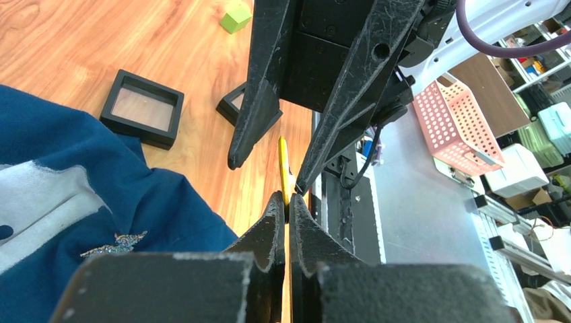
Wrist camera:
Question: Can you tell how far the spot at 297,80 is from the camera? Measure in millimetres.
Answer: Approximately 194mm.

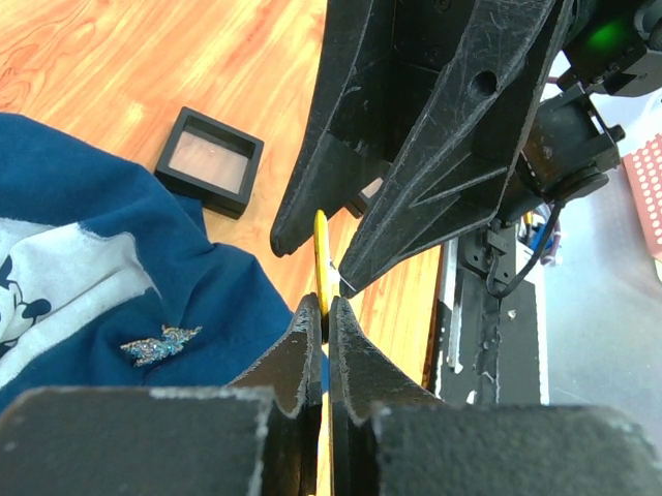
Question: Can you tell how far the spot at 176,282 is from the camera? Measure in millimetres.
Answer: Approximately 219mm.

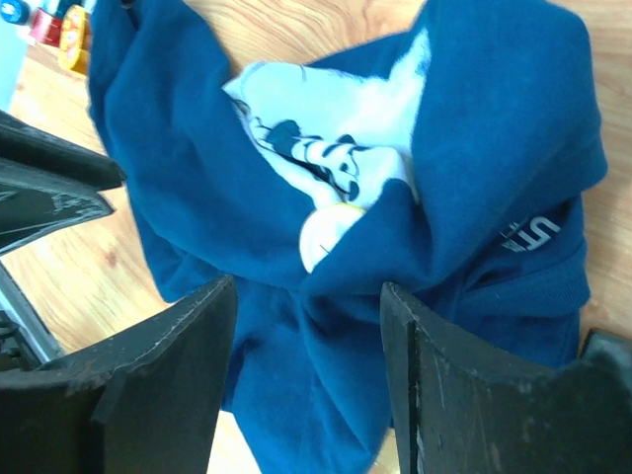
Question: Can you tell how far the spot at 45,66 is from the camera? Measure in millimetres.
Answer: Approximately 518mm.

